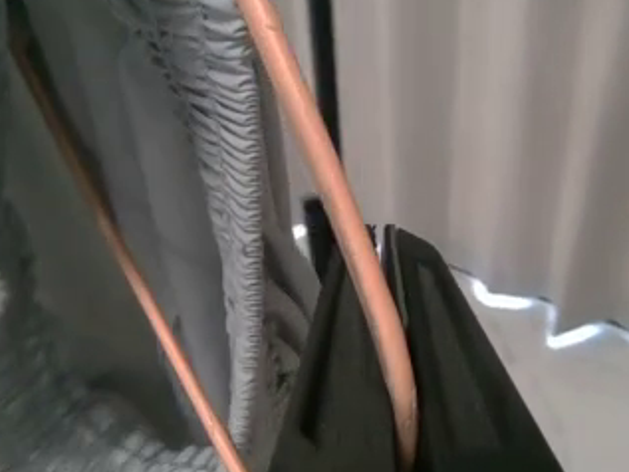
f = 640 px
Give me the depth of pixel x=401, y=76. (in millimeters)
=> 1346 mm
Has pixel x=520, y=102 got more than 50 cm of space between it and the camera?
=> Yes
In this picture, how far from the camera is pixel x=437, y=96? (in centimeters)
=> 135.2 cm
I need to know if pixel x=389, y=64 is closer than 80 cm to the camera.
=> No
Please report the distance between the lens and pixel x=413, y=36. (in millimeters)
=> 1282 mm
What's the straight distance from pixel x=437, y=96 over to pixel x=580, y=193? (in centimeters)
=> 35.4 cm
